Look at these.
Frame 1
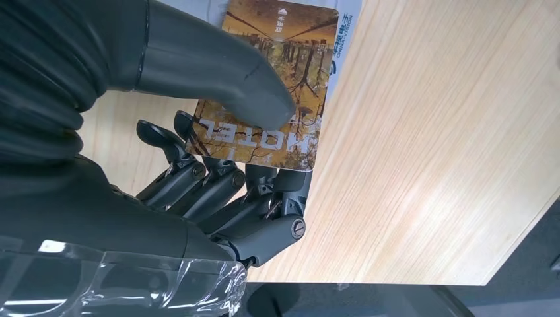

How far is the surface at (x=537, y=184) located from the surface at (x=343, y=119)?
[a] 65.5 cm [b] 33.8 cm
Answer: [b]
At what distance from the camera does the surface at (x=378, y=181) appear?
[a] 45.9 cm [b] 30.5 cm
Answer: [b]
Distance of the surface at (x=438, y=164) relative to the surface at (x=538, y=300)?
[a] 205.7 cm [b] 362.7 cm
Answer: [b]
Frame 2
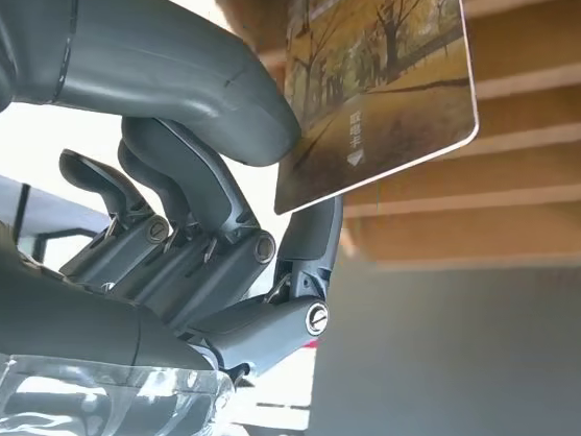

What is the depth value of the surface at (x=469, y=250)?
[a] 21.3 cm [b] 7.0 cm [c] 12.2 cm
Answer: [a]
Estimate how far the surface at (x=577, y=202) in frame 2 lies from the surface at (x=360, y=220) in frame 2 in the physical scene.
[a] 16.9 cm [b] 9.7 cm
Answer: [b]
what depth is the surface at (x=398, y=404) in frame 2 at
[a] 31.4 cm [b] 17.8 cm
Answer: [a]
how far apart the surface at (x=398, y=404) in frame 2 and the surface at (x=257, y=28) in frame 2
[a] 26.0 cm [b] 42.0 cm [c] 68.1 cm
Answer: [a]
